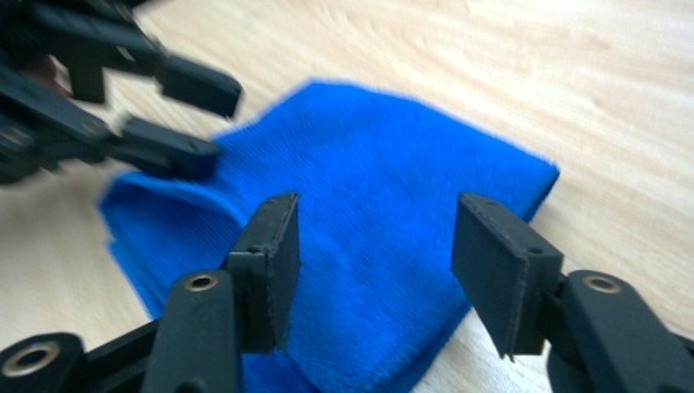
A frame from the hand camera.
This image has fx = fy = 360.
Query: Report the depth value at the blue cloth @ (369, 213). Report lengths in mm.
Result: 150 mm
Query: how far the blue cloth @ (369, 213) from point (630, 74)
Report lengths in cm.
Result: 17.5 cm
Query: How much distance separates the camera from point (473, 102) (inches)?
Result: 8.2 in
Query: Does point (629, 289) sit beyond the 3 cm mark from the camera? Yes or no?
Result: yes
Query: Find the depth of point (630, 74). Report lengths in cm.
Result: 19.8 cm
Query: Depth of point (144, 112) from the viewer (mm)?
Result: 269 mm
